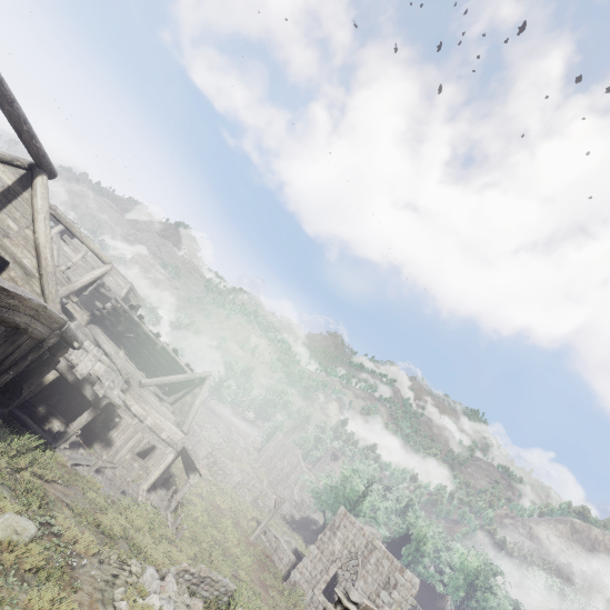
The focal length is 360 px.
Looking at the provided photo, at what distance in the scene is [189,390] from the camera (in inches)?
976

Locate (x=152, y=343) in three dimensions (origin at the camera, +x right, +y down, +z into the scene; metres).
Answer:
(-10.09, 2.57, 24.45)

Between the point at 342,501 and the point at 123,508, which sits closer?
the point at 123,508

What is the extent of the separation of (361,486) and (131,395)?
28.2 meters

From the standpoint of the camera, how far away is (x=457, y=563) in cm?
4323

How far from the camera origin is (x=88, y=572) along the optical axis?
8119 millimetres

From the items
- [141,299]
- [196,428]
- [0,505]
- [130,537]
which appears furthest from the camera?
[196,428]

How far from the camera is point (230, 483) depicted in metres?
32.9

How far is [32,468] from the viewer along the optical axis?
1116cm

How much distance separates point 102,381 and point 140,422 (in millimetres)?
4699

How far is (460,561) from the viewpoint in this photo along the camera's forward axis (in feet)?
142

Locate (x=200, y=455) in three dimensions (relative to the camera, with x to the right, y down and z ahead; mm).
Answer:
(-9793, 14185, 34735)

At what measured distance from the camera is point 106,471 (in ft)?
56.2

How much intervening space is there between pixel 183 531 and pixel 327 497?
2198 cm

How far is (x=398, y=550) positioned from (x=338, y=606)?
4758cm

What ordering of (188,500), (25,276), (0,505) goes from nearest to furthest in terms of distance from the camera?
(0,505) < (25,276) < (188,500)

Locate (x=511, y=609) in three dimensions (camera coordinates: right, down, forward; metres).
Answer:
(28.01, 41.07, 47.62)

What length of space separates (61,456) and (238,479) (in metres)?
24.8

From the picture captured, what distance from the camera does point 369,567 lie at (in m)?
21.2

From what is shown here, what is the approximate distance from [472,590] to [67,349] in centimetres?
5241

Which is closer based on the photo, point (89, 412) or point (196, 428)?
point (89, 412)

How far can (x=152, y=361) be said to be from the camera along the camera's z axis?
2530 centimetres

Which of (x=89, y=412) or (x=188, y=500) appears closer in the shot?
(x=89, y=412)
